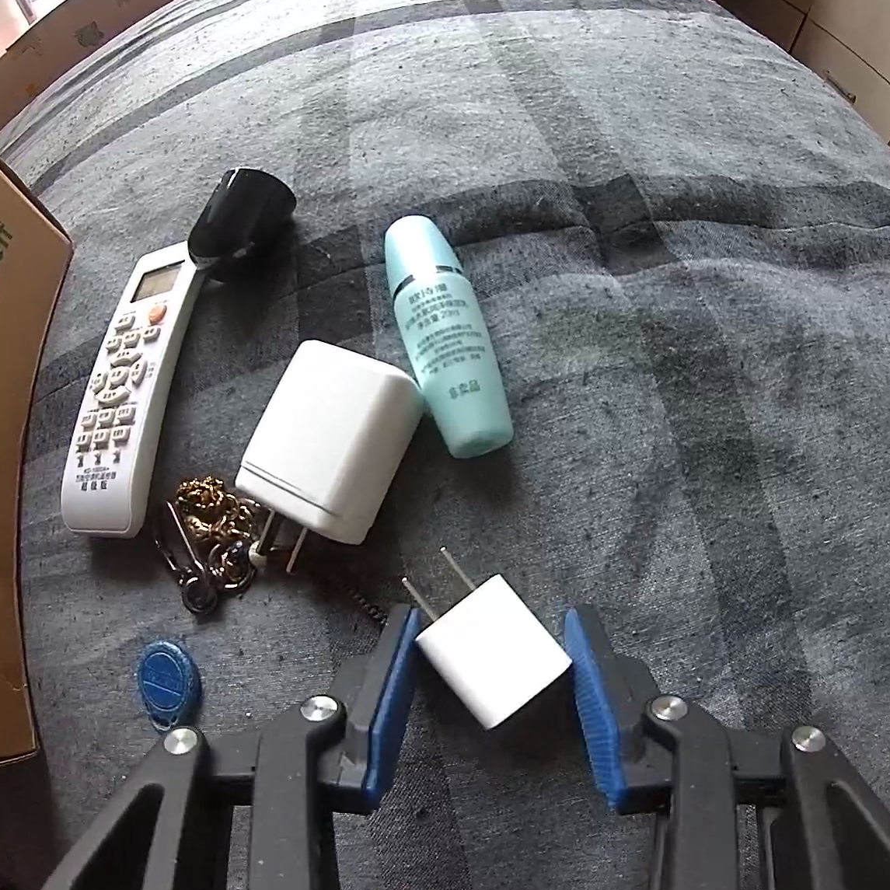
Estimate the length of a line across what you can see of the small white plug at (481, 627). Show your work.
True size: about 2.7 cm
Edge pixels: (434, 666), (519, 597)
Size in the image = sqrt((519 - 434)^2 + (666 - 597)^2) = 109 px
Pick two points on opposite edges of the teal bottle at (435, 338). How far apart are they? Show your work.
True size: about 2.4 cm
Edge pixels: (406, 348), (484, 322)
Size in the image = sqrt((484 - 406)^2 + (348 - 322)^2) = 82 px
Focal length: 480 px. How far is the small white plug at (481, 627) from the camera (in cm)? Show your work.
Distance from the camera = focal length * true size / size in the image = 480 * 2.7 / 109 = 11.9 cm
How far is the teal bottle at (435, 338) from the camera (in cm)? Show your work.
Distance from the camera = focal length * true size / size in the image = 480 * 2.4 / 82 = 14.0 cm
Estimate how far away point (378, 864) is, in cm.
11.0
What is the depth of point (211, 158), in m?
0.187
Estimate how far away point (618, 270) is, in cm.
15.3
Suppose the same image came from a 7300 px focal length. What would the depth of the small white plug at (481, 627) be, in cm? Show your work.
Distance from the camera = focal length * true size / size in the image = 7300 * 2.7 / 109 = 180.8 cm
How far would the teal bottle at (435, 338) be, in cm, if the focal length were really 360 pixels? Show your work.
Distance from the camera = focal length * true size / size in the image = 360 * 2.4 / 82 = 10.5 cm
